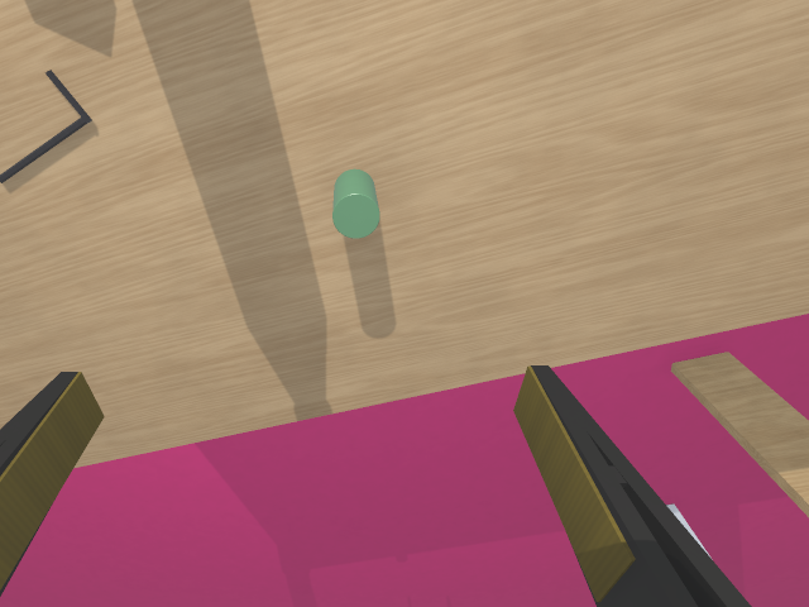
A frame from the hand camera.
Compared with the fingertips, the hex key at x=56, y=138 sits off to the side by 162mm to the left.
In this image, the point at x=445, y=306 sits on the gripper's right.
From the fingertips, the distance to the cylinder at x=355, y=204 comes to 147mm.
Measured from the fingertips, the point at x=202, y=287 is 233mm away.
The left-right offset of the point at x=660, y=190 with respect to the end effector is 218mm to the right.
